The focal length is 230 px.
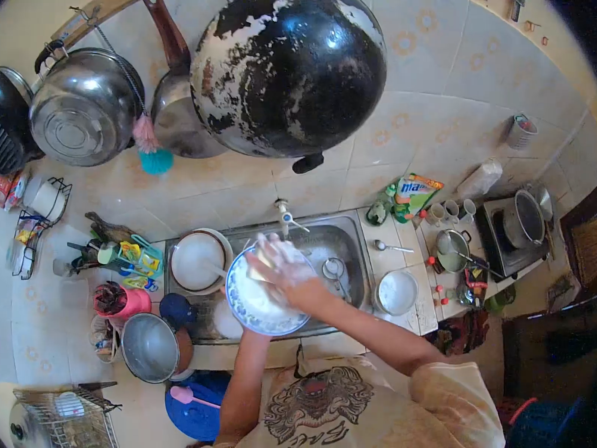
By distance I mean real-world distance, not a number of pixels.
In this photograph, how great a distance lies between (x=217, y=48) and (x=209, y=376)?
1230mm

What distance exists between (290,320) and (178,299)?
36.9 cm

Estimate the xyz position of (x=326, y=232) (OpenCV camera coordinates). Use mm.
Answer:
(107, 32, 879)

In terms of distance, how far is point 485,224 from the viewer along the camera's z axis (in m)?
0.84

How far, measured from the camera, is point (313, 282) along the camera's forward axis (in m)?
0.44

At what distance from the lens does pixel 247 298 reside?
0.46 meters

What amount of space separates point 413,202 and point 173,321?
0.91 m

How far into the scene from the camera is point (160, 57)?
236mm

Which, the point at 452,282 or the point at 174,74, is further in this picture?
the point at 452,282

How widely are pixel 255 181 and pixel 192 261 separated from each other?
1.108 ft

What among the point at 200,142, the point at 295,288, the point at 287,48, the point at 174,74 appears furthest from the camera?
the point at 295,288

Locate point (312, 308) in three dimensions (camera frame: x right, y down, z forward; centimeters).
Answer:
(2.8, 16.1, 41.8)

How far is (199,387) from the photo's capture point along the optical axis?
2.886ft

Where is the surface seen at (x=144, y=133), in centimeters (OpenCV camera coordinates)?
(-24.8, -15.1, 29.2)

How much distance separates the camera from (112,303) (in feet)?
1.84

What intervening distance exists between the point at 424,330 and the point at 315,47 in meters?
0.82

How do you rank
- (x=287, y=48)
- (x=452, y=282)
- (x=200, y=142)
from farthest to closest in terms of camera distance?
(x=452, y=282)
(x=200, y=142)
(x=287, y=48)

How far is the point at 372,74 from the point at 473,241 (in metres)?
0.97

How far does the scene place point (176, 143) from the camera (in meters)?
0.32

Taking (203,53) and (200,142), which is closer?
(203,53)

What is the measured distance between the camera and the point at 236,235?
0.80 meters

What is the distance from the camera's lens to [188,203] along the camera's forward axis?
616 mm

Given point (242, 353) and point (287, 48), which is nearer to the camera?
point (287, 48)
